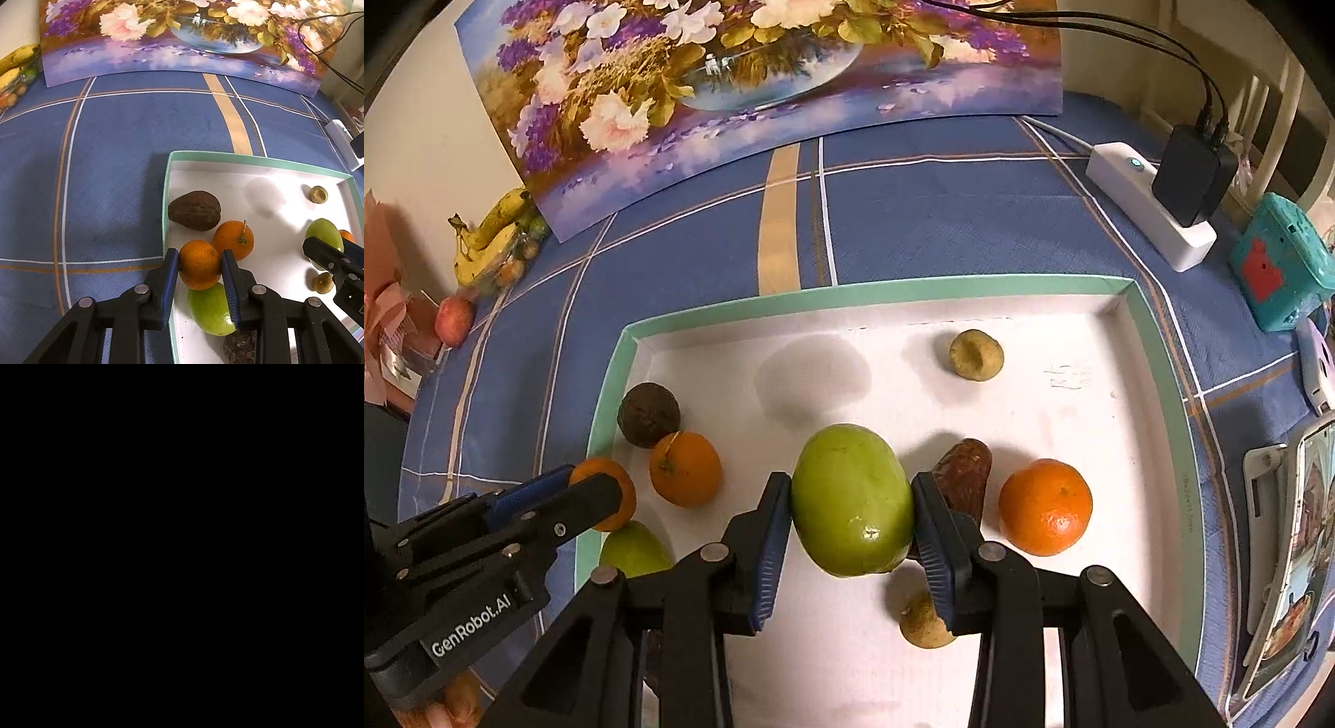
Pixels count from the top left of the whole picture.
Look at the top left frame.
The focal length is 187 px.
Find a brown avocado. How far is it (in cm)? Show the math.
Location: (194, 210)
Edge pixels: (174, 199), (220, 220)
Size in the image = sqrt((220 - 174)^2 + (220 - 199)^2) = 51 px
Actual size: about 4.2 cm
Depth = focal length * actual size / size in the image = 187 * 4.2 / 51 = 15.4 cm
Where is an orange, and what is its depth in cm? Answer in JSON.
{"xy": [199, 262], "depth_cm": 11.2}
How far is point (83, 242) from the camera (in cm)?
14.6
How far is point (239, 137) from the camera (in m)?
0.221
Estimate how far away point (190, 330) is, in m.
0.137
